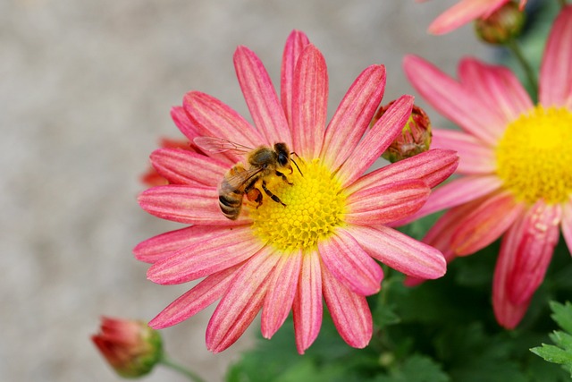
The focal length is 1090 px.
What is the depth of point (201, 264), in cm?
16.0
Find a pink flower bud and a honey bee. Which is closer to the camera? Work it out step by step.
Pink flower bud: pixel (129, 346), depth: about 19.2 cm
Honey bee: pixel (248, 173), depth: about 16.8 cm
Comparison: 16.8 < 19.2
Closer: honey bee
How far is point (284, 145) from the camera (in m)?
0.169
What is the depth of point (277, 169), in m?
0.170
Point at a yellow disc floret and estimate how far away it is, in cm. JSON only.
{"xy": [300, 208], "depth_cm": 17.1}
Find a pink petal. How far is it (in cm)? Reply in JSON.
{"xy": [501, 275], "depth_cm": 17.7}
